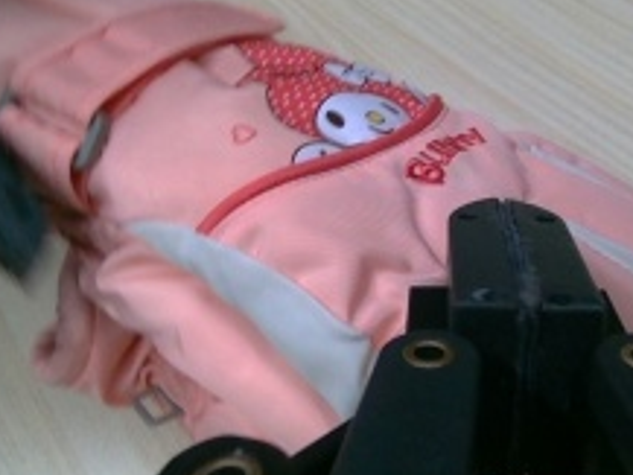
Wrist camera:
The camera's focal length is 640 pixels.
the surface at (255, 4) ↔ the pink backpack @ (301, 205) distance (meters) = 0.230
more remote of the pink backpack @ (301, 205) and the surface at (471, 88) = surface at (471, 88)
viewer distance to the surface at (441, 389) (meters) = 0.063
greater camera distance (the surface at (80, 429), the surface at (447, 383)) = surface at (80, 429)
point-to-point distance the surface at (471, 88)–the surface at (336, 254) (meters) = 0.167
